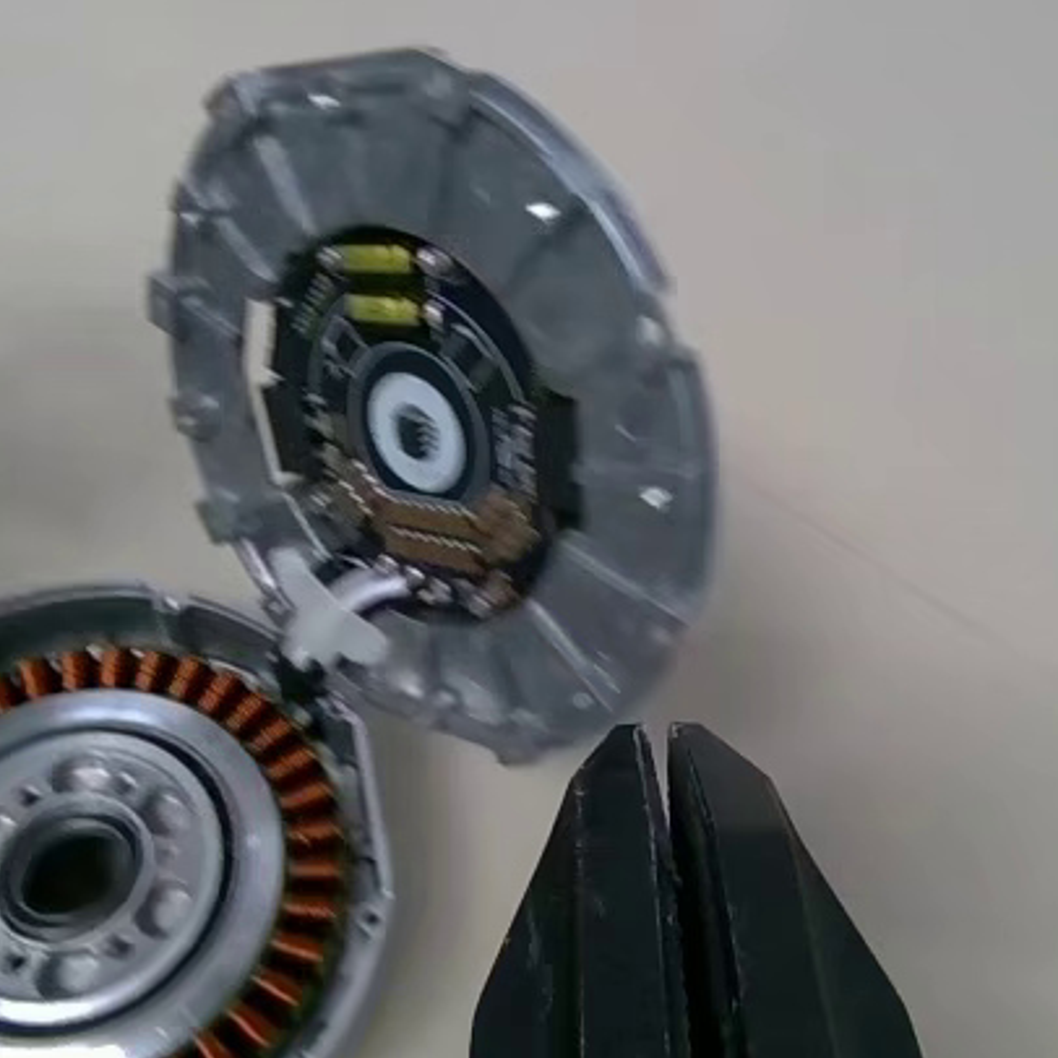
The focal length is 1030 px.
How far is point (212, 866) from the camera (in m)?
0.139
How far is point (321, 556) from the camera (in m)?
0.141
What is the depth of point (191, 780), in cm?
14.5
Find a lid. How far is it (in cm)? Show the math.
Pixel: (439, 402)
Edge pixels: (348, 57), (531, 755)
Size in pixels = √((531 − 348)² + (755 − 57)²) = 722 px
Physical size ≈ 8.0 cm
Distance = focal length × physical size ÷ size in pixels = 1030 × 8.0 ÷ 722 = 11.4 cm
